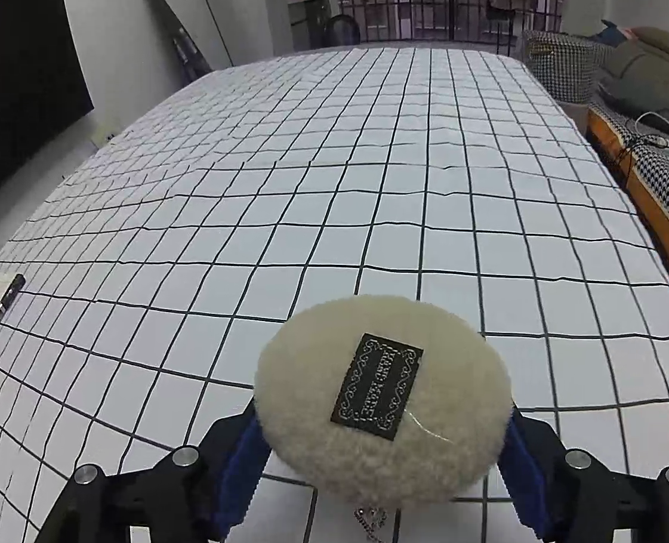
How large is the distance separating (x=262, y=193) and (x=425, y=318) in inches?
10.82

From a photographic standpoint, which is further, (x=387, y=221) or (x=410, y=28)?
(x=410, y=28)

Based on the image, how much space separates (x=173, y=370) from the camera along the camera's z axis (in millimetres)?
211

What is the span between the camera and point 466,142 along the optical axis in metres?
0.365

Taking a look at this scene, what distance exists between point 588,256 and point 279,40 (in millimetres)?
2424

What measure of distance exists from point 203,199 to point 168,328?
6.40 inches

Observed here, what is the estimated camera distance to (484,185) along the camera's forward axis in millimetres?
300

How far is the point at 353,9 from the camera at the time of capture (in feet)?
10.080

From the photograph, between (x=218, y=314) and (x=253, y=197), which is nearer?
(x=218, y=314)

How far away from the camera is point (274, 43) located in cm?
197.9

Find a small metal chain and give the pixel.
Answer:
(376, 520)

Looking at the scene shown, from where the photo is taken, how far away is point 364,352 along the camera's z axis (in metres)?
0.090

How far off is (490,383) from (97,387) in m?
0.248

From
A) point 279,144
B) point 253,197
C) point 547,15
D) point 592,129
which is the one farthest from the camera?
point 547,15

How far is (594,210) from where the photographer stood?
25.9 cm

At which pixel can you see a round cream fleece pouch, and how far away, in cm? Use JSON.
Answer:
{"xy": [382, 400], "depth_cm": 8.2}

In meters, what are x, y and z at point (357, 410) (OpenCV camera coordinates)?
(0.005, 0.033, 0.081)

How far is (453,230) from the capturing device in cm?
26.2

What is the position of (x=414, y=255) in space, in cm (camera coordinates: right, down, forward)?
(5.5, -1.1, 24.9)
